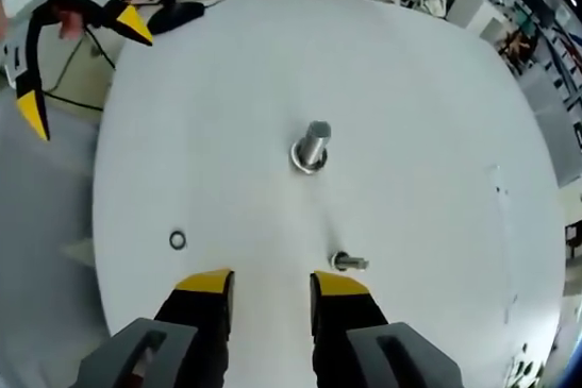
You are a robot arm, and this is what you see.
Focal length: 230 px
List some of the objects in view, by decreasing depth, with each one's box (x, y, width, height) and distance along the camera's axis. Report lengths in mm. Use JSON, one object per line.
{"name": "metal ring", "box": [290, 140, 38, 34], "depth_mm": 211}
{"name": "metal ring", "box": [169, 230, 18, 21], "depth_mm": 203}
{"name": "silver metal bolt", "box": [290, 121, 41, 53], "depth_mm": 194}
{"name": "silver metal bolt", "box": [330, 251, 38, 20], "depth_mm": 181}

